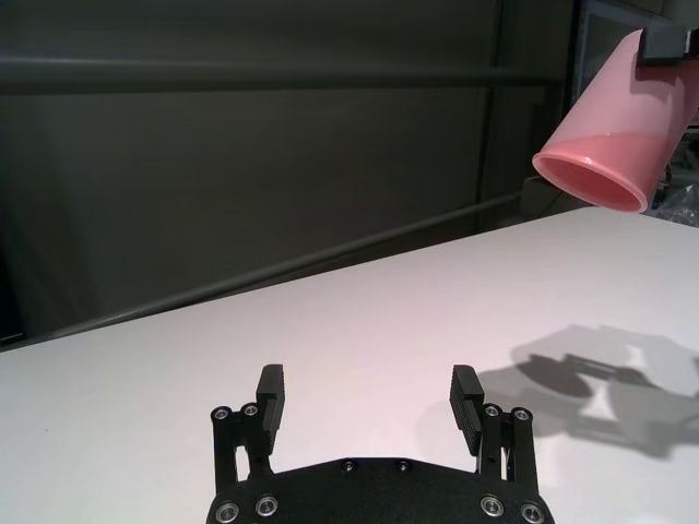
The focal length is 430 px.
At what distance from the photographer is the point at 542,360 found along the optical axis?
0.362 metres

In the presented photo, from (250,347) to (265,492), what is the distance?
0.936 ft

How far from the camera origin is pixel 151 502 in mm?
237

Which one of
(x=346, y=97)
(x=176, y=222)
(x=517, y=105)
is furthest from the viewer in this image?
(x=517, y=105)

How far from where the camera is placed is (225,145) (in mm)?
871

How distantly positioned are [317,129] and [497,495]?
0.982 metres

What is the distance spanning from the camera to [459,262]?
0.560m

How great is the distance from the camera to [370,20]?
1.023 meters

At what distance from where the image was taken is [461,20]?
1.215 metres

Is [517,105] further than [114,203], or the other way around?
[517,105]

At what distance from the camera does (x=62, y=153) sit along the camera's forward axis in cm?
69.7

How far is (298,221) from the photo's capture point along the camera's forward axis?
1055 millimetres

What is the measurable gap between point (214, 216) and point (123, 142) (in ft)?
0.734

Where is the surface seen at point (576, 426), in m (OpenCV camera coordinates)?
(0.158, 0.114, 0.292)

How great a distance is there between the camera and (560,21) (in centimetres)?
153.6

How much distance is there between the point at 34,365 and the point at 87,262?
47.9 centimetres

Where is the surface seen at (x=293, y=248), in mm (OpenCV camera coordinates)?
(-131, -32, 1070)

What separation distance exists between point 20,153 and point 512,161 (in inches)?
57.87

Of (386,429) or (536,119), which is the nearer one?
(386,429)

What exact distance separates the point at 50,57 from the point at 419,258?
0.504m

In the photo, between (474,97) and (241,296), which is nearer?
(241,296)

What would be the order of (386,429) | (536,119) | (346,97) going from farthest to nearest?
(536,119) > (346,97) > (386,429)

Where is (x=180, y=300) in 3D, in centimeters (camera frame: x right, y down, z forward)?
(-27.2, 6.5, 70.5)
